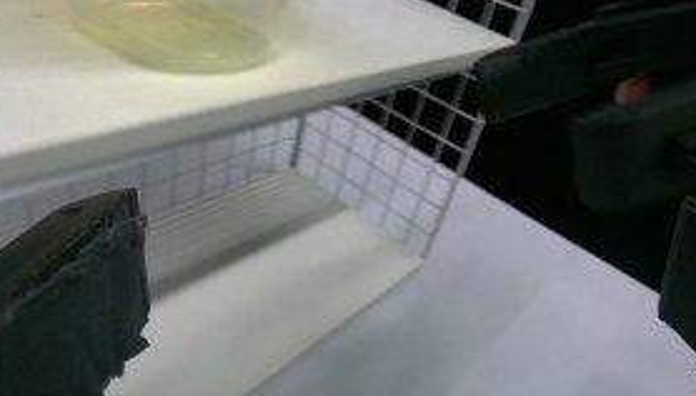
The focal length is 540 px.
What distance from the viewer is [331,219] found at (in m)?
0.450

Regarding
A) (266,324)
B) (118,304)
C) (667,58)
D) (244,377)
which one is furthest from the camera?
(266,324)

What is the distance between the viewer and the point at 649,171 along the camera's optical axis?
0.407 feet

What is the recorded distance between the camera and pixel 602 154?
12.4 cm

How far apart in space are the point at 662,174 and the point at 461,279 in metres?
0.333

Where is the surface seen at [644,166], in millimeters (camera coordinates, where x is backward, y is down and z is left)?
(-124, -7, -68)

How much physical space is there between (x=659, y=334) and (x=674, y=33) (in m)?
0.354

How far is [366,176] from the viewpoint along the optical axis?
1.720 feet

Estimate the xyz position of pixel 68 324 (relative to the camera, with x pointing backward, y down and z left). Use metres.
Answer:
(-0.069, 0.016, 0.036)

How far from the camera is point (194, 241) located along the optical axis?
38.8 cm

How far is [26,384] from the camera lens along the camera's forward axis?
0.062 m

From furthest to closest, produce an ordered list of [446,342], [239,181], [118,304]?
1. [239,181]
2. [446,342]
3. [118,304]

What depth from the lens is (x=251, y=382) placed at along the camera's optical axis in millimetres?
309

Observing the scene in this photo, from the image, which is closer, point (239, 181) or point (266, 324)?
point (266, 324)

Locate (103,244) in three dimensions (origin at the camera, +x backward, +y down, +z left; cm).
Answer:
(-7.8, 0.7, 3.5)

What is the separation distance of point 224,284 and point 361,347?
0.333 feet

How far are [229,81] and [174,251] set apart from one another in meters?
0.216

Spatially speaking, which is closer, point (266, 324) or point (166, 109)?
point (166, 109)

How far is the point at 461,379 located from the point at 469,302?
3.05 inches

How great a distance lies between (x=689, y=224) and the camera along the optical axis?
3.28 inches

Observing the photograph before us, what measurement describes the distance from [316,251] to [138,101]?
0.264 metres

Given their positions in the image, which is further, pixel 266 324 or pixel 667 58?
pixel 266 324

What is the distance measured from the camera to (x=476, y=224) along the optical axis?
1.707 feet
